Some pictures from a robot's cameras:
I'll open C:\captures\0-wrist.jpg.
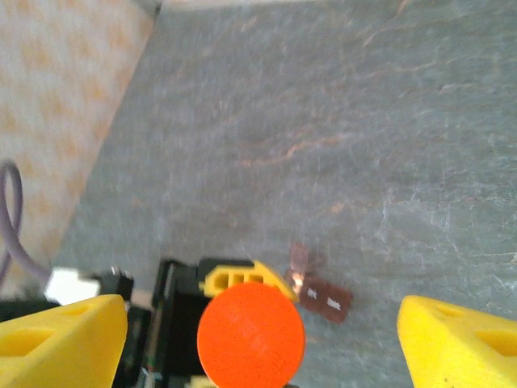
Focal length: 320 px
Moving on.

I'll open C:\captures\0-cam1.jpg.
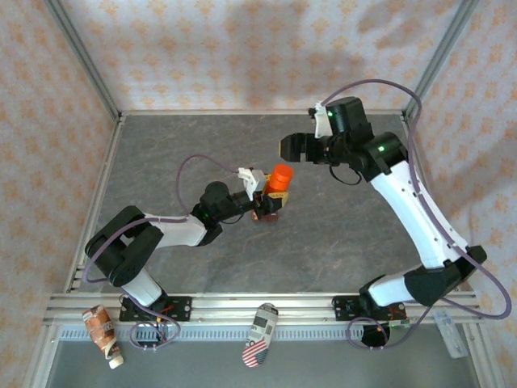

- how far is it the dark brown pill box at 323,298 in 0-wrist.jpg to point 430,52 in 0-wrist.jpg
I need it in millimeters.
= 355
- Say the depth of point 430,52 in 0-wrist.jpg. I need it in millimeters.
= 423
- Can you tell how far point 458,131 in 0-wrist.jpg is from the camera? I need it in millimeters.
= 381
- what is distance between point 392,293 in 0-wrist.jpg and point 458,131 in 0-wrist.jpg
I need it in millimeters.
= 211
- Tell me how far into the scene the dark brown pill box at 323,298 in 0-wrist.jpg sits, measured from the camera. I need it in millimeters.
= 375
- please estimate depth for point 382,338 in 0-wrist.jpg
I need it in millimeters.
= 357
